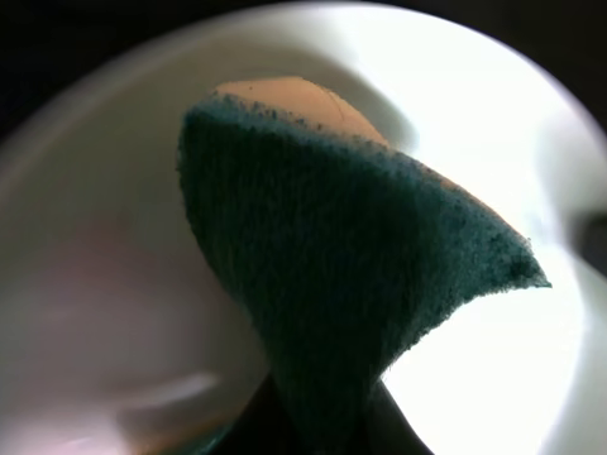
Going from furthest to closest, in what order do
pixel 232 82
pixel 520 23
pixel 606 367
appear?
1. pixel 606 367
2. pixel 520 23
3. pixel 232 82

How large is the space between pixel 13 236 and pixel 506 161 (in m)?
0.13

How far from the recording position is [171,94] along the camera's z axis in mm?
94

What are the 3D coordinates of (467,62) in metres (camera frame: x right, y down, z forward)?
(0.045, -0.045, 0.110)

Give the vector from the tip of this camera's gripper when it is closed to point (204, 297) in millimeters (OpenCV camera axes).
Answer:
(-28, -16, 8)

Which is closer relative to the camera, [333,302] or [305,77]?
[333,302]

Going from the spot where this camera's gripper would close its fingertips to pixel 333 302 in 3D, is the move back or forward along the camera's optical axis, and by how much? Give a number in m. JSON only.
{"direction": "back", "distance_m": 0.023}

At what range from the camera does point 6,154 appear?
0.09 meters

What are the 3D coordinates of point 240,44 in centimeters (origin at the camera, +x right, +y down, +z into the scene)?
(-1.4, -4.2, 9.6)

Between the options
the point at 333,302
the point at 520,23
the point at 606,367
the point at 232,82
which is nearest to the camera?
the point at 333,302

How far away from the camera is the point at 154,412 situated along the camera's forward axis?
0.10 metres

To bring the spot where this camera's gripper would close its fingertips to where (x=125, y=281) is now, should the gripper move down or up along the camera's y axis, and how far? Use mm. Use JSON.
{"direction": "up", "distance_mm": 21}

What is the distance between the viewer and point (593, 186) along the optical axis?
12.7 cm

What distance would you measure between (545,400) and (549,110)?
9.6 cm

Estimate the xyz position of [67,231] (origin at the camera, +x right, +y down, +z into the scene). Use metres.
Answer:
(-0.052, 0.001, 0.092)

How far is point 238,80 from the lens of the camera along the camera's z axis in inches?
3.81

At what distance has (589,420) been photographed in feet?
0.46

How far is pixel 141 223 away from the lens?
9.6 centimetres

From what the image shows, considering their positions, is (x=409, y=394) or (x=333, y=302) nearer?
(x=333, y=302)

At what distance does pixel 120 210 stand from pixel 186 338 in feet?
0.11

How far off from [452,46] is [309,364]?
9.1 cm

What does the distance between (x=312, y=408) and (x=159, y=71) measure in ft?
0.25

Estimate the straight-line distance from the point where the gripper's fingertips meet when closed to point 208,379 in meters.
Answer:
0.03

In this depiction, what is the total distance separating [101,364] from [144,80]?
6.6cm

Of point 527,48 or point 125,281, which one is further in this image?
point 527,48

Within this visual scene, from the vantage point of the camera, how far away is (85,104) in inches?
3.51

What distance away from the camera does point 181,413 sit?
0.10 meters
